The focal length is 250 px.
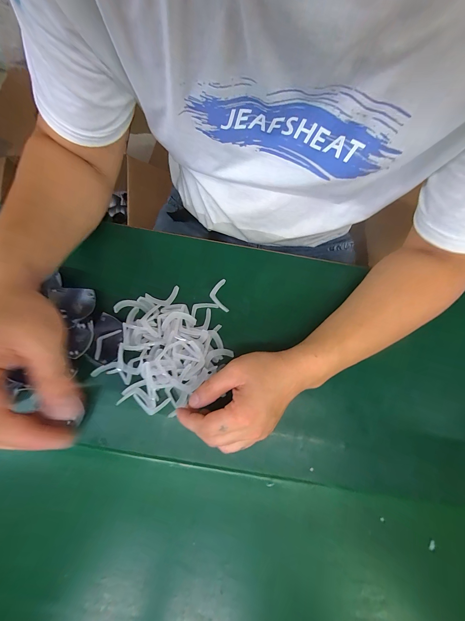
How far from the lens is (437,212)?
263 millimetres

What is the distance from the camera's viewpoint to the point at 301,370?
282mm

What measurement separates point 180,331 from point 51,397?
6.27 inches

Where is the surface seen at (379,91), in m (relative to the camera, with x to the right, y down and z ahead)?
(0.123, -0.184, 0.206)

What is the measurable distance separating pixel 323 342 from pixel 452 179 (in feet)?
0.665

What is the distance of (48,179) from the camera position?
28.1cm

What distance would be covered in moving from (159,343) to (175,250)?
21.0 centimetres

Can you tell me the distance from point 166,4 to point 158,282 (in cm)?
33.5

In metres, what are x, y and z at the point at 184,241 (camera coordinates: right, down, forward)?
(-0.091, -0.131, 0.469)

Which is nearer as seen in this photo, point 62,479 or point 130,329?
point 130,329

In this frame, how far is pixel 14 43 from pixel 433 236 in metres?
1.711

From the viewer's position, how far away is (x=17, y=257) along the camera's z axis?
232mm

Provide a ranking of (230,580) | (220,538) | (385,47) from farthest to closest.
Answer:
1. (220,538)
2. (230,580)
3. (385,47)

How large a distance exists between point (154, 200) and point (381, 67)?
65.8 cm

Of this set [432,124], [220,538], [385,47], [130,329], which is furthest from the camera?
[220,538]

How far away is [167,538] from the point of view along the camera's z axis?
2.221 feet

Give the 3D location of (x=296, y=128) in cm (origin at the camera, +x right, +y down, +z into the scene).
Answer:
(6.8, -19.2, 26.0)

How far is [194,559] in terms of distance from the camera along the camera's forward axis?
2.117 ft

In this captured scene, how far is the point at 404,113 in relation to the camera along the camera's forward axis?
20.9cm

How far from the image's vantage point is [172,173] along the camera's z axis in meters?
0.464

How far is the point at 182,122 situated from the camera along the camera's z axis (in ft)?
0.877

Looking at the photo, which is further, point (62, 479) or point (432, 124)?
point (62, 479)

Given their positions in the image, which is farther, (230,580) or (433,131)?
(230,580)
